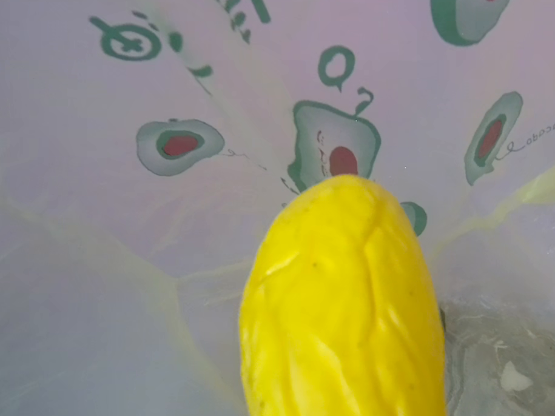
Find the distance between point 323,387 and the camera. Use a full sentence. The camera is separated from point 323,387 by 2.5 in.
Estimate, in the real 3D scene, the distance from point 272,254 to point 540,328. Use a full sentence. The vector from point 272,254 to point 540,328 has a length of 10.3 in.
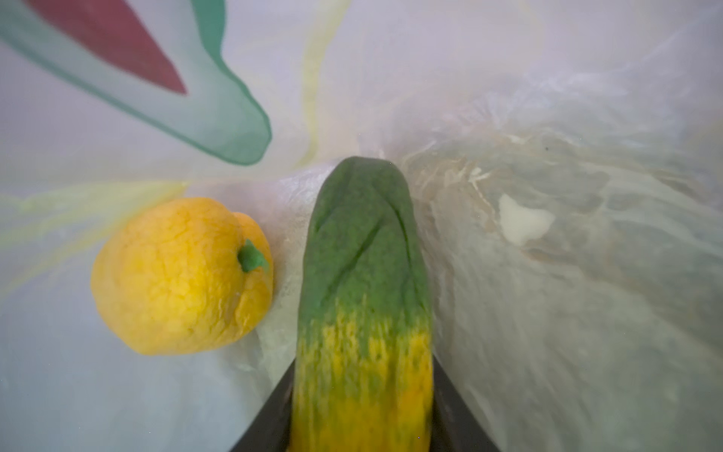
Find the distance between point 462,166 and the camera. Use a full sentence. The camera is separated from point 462,166 by 4.8 in.
Estimate, in the real 3D scene, the distance from point 646,72 to point 599,238. Use a full sentence. The vector from point 646,72 to point 599,238 has a length of 2.8 in.
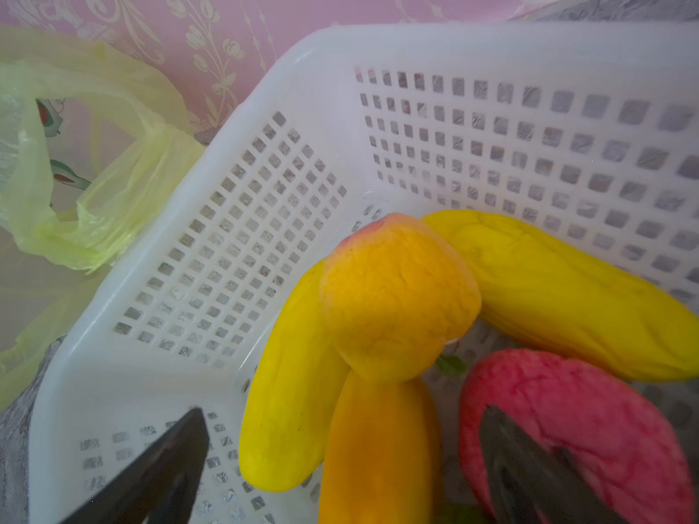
Find the distance between point 61,389 and the camera. Use a full sentence. The camera is separated from point 61,389 by 6.1 in.
Estimate, in the real 3D scene, the distance from point 530,397 to point 181,494. Use a full sentence. The vector from point 530,397 to point 181,494 has a length of 4.3 in.
